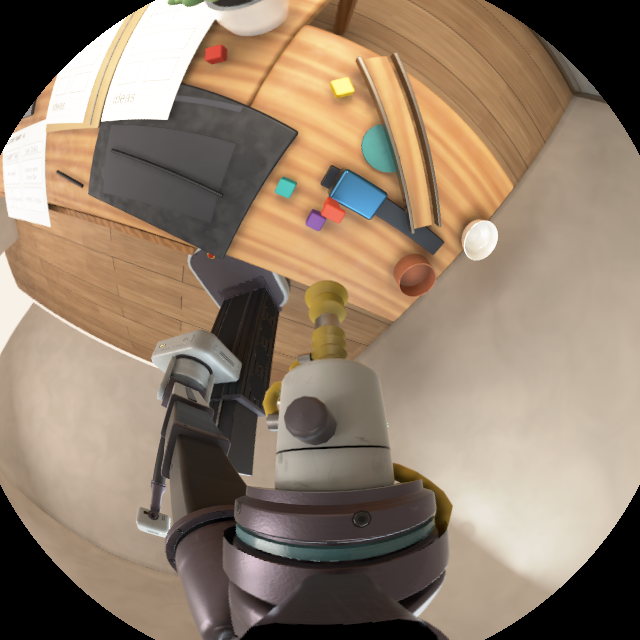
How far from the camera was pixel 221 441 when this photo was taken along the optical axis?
0.225 metres

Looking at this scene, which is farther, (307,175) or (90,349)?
(90,349)

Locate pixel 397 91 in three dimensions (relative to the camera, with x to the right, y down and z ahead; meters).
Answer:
(0.143, -0.422, 0.220)

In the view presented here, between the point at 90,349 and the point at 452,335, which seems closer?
the point at 452,335

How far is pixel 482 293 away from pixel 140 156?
5.332ft

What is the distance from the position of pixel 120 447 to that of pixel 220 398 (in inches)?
94.93

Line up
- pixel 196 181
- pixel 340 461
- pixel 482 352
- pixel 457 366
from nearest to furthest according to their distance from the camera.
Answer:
pixel 340 461 < pixel 196 181 < pixel 482 352 < pixel 457 366

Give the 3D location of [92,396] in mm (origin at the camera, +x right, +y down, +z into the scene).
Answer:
(-2926, 984, 1547)

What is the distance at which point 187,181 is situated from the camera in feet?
1.109

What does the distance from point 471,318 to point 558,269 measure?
24.92 inches

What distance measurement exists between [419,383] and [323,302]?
1.462 m

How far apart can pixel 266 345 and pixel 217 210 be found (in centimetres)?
72.8

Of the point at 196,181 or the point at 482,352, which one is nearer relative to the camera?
the point at 196,181

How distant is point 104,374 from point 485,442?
3.889m

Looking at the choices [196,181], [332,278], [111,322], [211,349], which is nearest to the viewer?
[196,181]

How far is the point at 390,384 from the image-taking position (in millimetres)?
1584

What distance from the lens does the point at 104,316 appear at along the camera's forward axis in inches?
64.35

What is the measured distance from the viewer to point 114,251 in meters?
1.131

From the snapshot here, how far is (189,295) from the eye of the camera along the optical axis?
1.519m

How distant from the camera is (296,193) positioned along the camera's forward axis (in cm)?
41.0

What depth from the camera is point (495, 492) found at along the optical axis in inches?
21.73

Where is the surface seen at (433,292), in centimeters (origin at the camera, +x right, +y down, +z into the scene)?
(85.0, -20.6, 146.4)

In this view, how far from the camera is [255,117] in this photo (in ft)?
0.888
